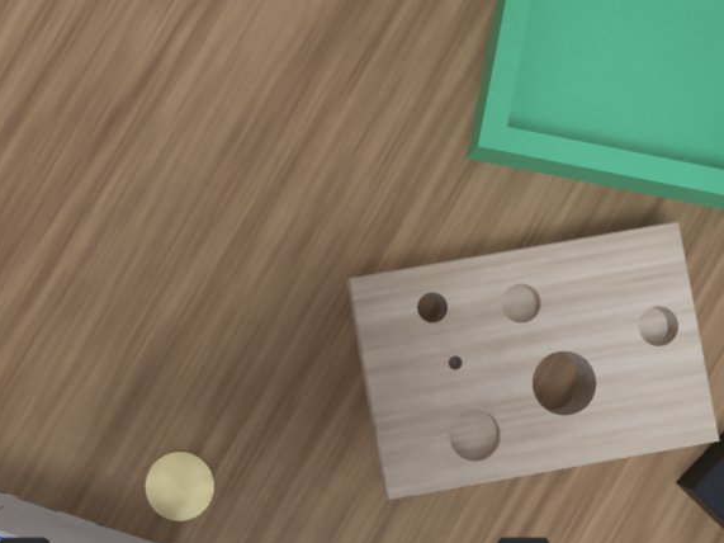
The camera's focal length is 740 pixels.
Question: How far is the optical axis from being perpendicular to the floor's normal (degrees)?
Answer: About 84 degrees.

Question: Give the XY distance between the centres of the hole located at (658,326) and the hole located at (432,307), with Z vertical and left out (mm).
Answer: About 67mm.

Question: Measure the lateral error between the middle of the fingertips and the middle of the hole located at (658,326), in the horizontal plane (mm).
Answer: About 119mm.

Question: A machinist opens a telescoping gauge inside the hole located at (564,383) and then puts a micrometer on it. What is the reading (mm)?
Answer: About 19mm.

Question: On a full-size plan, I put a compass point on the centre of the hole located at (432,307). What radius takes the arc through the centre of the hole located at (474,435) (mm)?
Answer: About 40mm.

